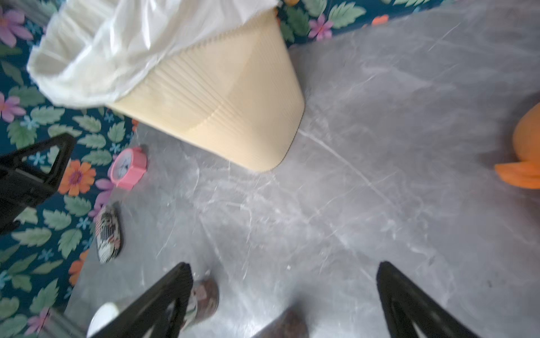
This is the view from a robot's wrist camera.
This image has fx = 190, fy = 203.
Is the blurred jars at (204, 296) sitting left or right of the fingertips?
Left

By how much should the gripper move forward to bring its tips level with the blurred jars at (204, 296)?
5.6 in

